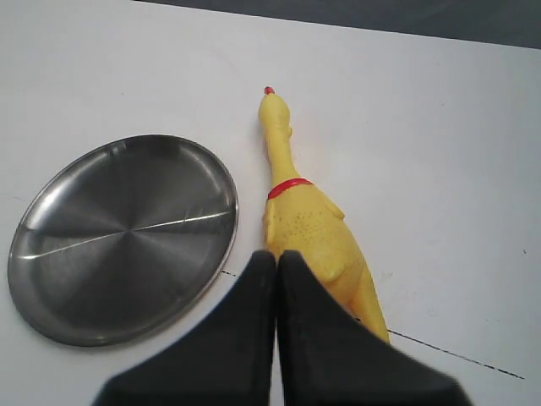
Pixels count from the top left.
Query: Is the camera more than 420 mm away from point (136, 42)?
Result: yes
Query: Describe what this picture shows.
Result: A black gripper reaches over a white surface holding a round, shiny metal plate on the left and a yellow rubber chicken with a red collar beside it.
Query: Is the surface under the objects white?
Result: Yes, the surface is white.
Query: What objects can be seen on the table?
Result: A metal plate and a yellow rubber chicken.
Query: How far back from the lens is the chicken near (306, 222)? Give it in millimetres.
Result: 375 mm
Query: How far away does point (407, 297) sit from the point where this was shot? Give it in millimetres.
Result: 395 mm
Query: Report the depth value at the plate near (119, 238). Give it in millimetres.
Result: 476 mm
